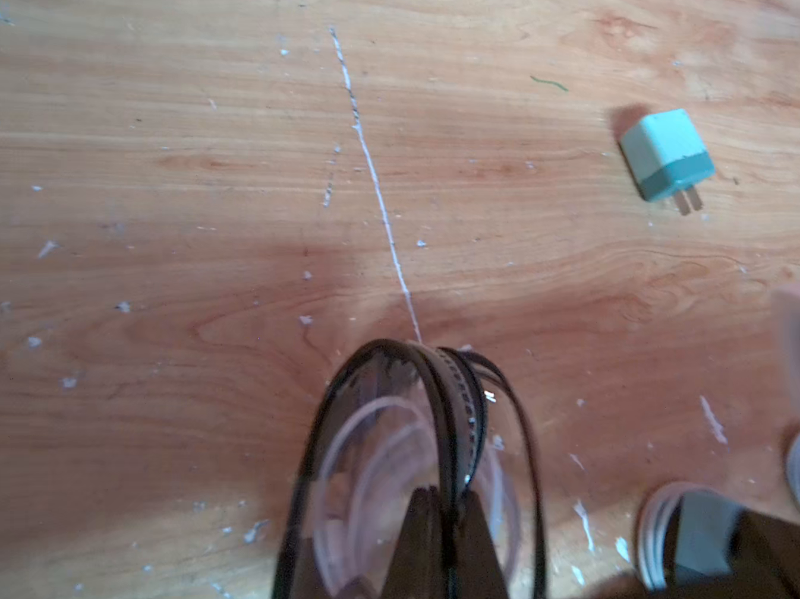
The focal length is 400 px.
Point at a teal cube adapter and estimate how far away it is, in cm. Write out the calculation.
Pixel: (663, 149)
Endpoints: (648, 115), (682, 190)
Size in pixels = √((682 - 648)² + (190 - 115)²) = 82 px
True size ≈ 4.7 cm
Depth = focal length × true size / size in pixels = 400 × 4.7 / 82 = 22.9 cm
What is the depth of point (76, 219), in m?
0.151
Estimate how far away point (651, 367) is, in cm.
22.5
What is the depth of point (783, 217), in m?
0.302
